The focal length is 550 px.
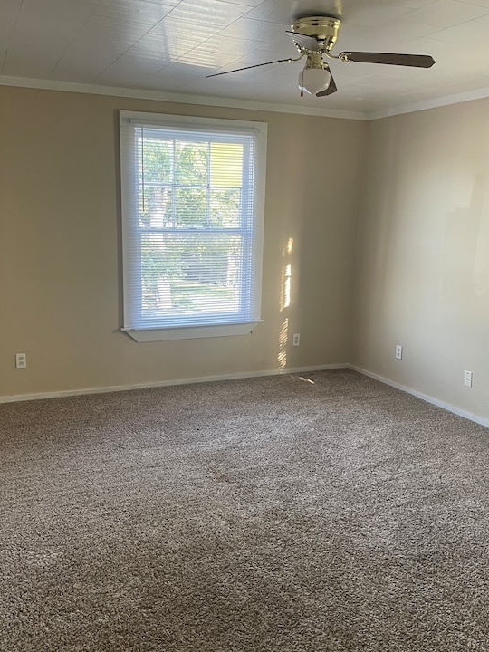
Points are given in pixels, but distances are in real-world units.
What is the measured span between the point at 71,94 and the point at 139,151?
2.03 feet

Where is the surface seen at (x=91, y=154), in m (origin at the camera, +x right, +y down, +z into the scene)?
(-1.15, -1.28, 4.05)

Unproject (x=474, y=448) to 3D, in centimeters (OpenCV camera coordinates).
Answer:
(149, 80, 361)

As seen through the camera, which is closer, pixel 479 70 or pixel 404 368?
pixel 479 70

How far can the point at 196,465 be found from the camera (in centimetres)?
325

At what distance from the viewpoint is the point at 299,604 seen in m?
2.12

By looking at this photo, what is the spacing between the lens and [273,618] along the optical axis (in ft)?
6.68

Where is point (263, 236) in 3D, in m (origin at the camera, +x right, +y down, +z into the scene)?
(0.16, -0.77, 4.76)

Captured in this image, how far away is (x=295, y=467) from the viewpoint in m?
3.26

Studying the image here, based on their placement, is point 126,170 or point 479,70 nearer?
point 479,70

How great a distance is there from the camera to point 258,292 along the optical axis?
4843mm

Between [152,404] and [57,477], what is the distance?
1.25m

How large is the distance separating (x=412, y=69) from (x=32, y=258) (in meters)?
2.87

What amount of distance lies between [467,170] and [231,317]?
2164 millimetres

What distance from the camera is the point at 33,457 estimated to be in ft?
10.6

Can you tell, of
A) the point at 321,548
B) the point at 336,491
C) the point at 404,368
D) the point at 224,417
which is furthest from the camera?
the point at 404,368

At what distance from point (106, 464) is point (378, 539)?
1570 mm

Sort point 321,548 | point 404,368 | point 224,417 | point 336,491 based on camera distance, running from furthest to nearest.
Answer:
point 404,368
point 224,417
point 336,491
point 321,548

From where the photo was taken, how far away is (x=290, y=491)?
2.98m

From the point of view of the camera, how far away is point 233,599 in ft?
6.98

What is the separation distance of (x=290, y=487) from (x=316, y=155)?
3046mm

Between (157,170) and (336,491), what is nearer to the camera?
(336,491)

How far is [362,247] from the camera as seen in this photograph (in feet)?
16.8
